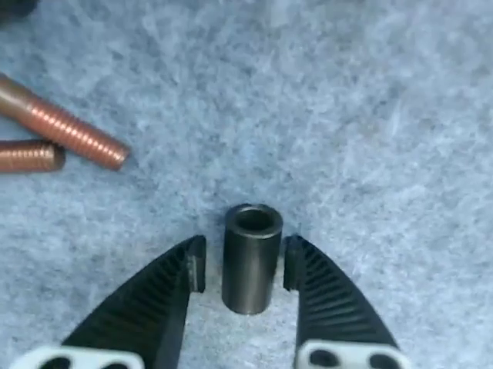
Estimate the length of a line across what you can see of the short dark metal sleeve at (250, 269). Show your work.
Actual size ≈ 3.7 cm
Opposite edges: (248, 314), (255, 205)
Apparent size = √((255 - 248)² + (314 - 205)²) = 109 px
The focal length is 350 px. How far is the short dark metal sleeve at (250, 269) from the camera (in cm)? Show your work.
Distance = focal length × actual size / apparent size = 350 × 3.7 / 109 = 11.9 cm
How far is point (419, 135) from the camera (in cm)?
10.1
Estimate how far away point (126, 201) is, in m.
0.120
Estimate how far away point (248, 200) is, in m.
0.117
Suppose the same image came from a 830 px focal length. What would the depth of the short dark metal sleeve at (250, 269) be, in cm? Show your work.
Distance = focal length × actual size / apparent size = 830 × 3.7 / 109 = 28.2 cm
